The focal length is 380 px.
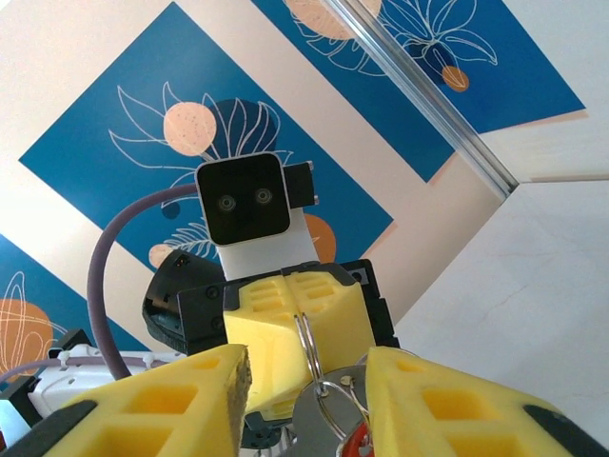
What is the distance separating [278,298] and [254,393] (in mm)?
34

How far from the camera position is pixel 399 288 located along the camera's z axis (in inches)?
32.37

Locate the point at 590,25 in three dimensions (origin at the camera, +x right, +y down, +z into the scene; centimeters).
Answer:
(34.7, -24.5, 44.7)

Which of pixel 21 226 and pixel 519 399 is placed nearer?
pixel 519 399

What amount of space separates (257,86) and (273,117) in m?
0.068

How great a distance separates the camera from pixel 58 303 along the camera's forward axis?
2.317 ft

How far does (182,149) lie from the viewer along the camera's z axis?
0.722 m

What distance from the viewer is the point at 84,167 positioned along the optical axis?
2.276 ft

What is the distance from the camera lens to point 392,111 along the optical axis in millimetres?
787

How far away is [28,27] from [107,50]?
0.434 feet

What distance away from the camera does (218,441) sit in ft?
0.217

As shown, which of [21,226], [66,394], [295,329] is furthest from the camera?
[21,226]

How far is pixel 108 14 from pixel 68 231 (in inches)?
16.04

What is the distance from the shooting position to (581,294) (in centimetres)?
48.3

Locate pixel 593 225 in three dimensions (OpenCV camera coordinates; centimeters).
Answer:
(43.2, -0.5, 55.0)

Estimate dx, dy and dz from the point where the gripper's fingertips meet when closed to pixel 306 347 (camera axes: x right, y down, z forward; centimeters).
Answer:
(0.0, -0.1, 1.0)

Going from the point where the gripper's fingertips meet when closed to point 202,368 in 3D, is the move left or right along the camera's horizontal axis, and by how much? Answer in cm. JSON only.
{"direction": "left", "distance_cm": 2.2}

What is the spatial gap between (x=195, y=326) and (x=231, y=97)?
0.639 metres

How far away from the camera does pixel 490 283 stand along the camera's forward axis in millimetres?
632

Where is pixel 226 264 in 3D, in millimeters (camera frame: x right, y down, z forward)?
(-39, 18, 193)

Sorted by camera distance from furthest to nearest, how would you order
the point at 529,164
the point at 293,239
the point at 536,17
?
the point at 529,164 > the point at 536,17 > the point at 293,239

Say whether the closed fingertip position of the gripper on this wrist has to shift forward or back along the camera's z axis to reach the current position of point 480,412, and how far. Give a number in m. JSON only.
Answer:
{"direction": "back", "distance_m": 0.029}

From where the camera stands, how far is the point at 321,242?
0.784m

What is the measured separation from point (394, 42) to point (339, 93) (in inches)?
5.77

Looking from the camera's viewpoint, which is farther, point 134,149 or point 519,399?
point 134,149

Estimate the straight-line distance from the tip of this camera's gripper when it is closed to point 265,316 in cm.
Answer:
2.9

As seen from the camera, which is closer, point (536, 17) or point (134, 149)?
point (536, 17)
